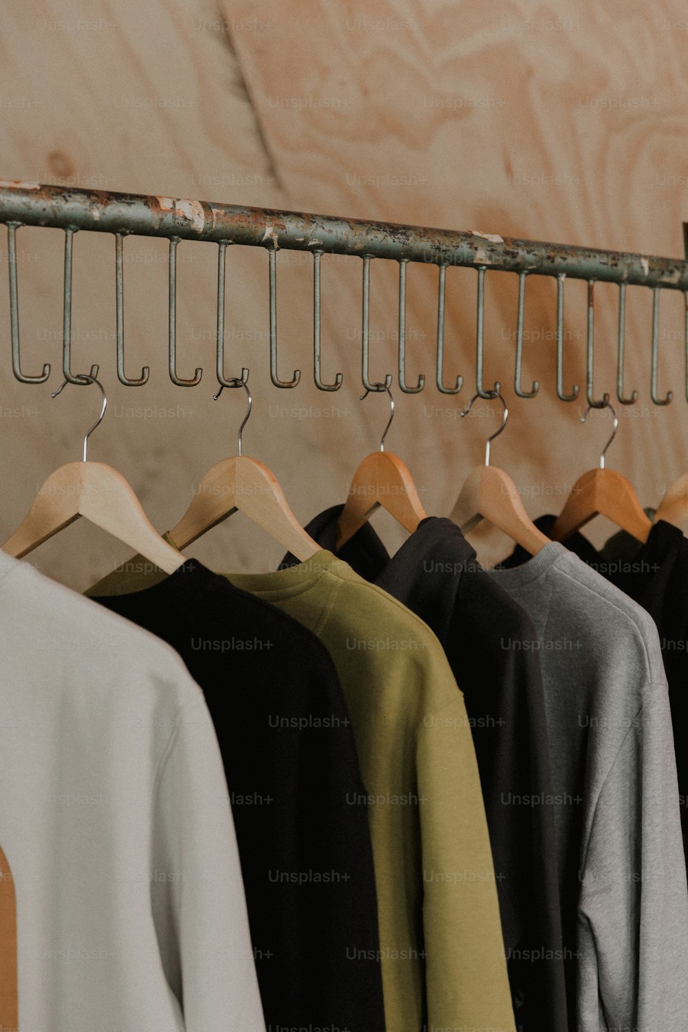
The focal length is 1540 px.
Let me know the length of the hanger metal hook located at column 520, row 344.
a) 0.15 meters b) 0.31 meters

a) 0.15 meters

Let me know the depth of the wooden hanger located at column 245, row 497.
a) 2.70 meters b) 1.71 meters

b) 1.71 meters

If I'm looking through this camera, how far away is the hanger metal hook located at column 520, row 344?
a) 1.77 meters b) 0.82 meters

a) 1.77 meters

From end to end, how long is the metal hook located at column 16, row 311?
a) 0.17 meters b) 0.10 meters

a) 0.17 meters

